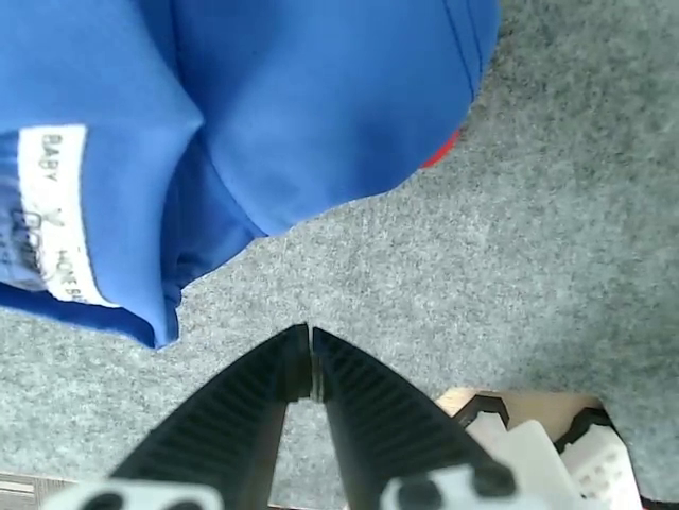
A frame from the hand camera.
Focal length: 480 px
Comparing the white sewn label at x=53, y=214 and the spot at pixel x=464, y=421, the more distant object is the spot at pixel x=464, y=421.
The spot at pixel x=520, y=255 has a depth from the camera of 8.2 inches.
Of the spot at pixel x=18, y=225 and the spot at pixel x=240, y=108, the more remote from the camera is the spot at pixel x=240, y=108.
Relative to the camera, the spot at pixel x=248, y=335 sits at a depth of 8.9 inches.
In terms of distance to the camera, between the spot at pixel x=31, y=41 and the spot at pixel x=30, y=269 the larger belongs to the spot at pixel x=30, y=269.
